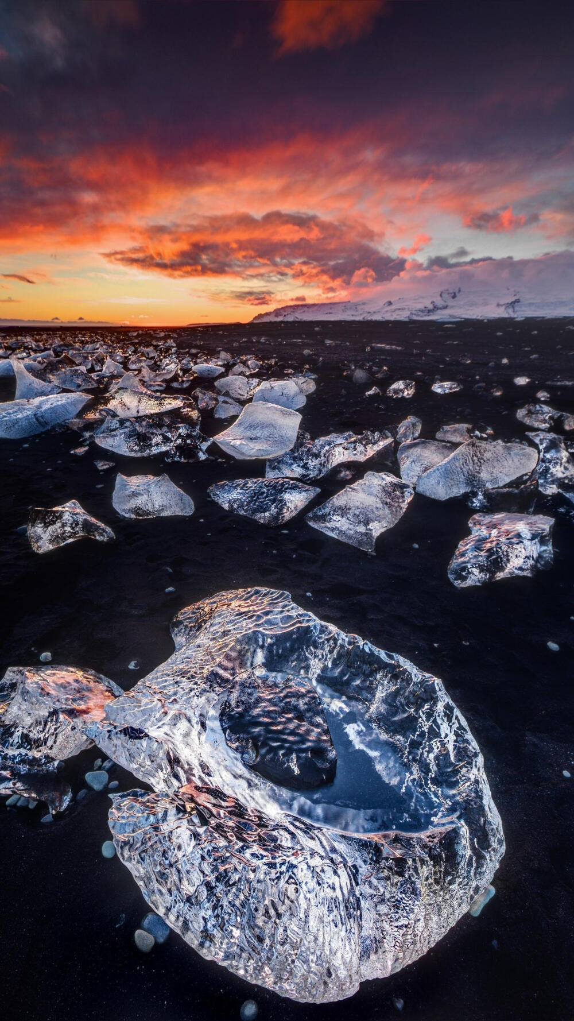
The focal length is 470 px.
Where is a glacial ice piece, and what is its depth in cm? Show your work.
Location: (326, 455)
Edge pixels: (266, 470), (391, 437)
Apparent size = √((391 − 266)² + (470 − 437)²) = 129 px
Actual size ≈ 55.0 cm
Depth = focal length × actual size ÷ apparent size = 470 × 55.0 ÷ 129 = 200.4 cm
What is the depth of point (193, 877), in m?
0.76
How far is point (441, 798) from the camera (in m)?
0.88
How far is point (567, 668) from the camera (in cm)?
114.0
